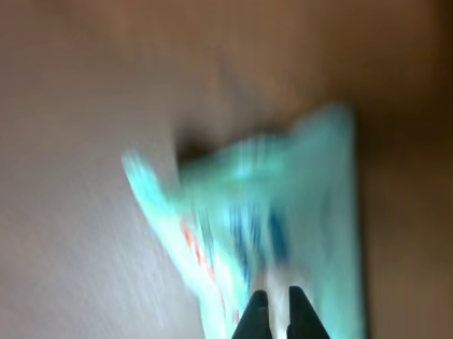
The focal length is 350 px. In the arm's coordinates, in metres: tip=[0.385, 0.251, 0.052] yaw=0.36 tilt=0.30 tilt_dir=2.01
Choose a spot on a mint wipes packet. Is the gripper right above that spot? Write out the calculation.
Mint wipes packet: at (257, 210)
Spot straight below the gripper: (273, 253)
Error right in the picture: about -0.007 m
Error up in the picture: about 0.020 m
Picture right, in the arm's axes = (cos(yaw), sin(yaw)) = (cos(0.36), sin(0.36)) = (0.936, 0.352)
Picture up, in the arm's axes = (-sin(yaw), cos(yaw)) = (-0.352, 0.936)
Move = error right * picture right + error up * picture up = -0.007 * (0.936, 0.352) + 0.020 * (-0.352, 0.936) = (-0.014, 0.016) m
New position = tip + move = (0.385, 0.251) + (-0.014, 0.016) = (0.371, 0.267) m
Length of the move = sqrt((-0.014)^2 + 0.016^2) = 0.021 m
Lined up (within 0.02 m)? 0.021 >= 0.02, so no
